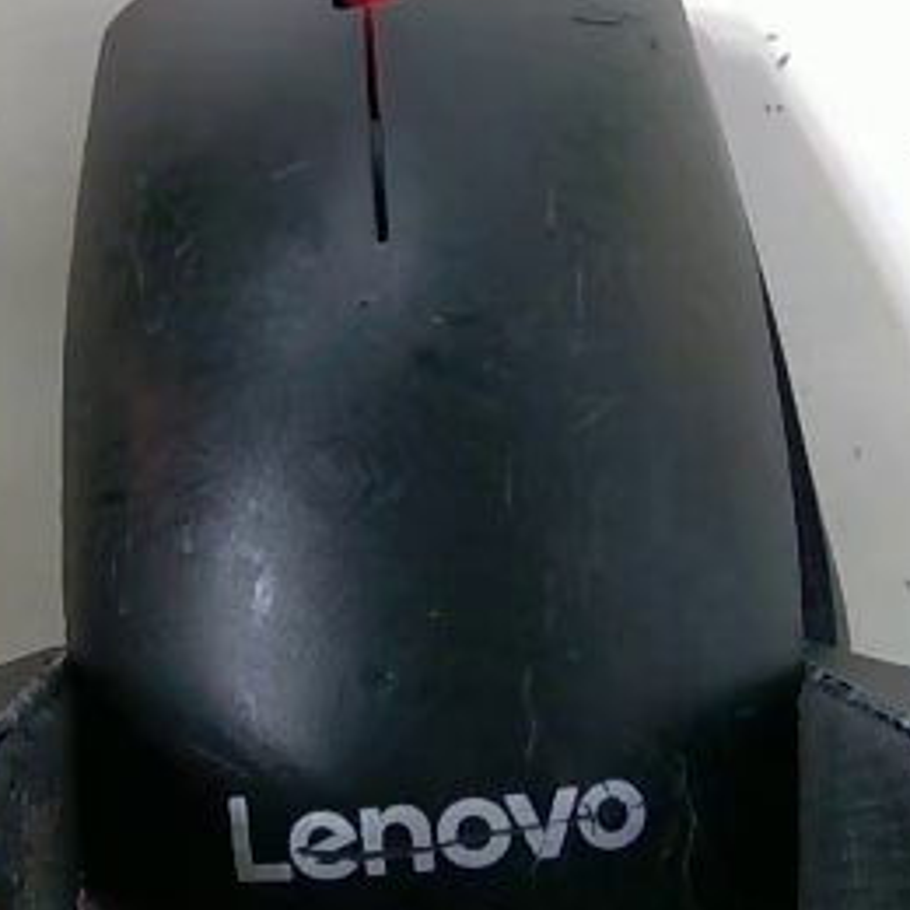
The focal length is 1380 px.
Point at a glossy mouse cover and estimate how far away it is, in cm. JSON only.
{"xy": [432, 565], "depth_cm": 8.5}
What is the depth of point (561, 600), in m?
0.085
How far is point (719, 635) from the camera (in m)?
0.088
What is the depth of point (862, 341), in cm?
12.9
